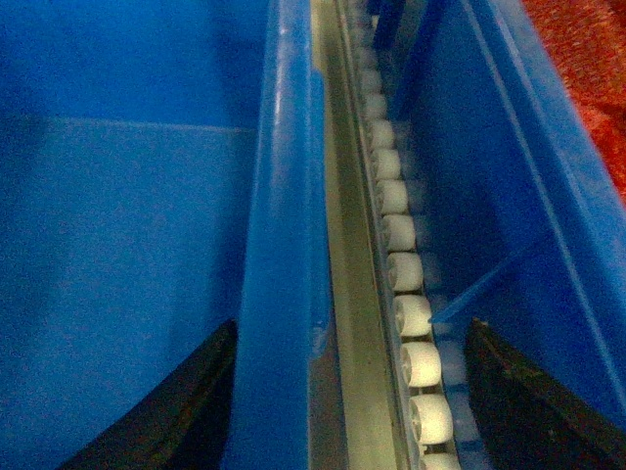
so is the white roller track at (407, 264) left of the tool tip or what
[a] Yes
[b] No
[b]
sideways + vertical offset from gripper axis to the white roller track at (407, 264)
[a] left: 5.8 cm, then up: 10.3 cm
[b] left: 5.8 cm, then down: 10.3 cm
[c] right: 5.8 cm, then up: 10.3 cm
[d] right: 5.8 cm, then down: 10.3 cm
[d]
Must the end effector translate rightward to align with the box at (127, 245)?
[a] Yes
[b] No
[b]
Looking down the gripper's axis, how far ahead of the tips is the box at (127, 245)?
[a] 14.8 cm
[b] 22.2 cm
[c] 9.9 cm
[a]
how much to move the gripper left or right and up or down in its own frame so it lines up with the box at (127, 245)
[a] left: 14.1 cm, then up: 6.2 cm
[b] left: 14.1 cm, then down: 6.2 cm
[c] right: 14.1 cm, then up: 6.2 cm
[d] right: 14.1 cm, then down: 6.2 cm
[b]
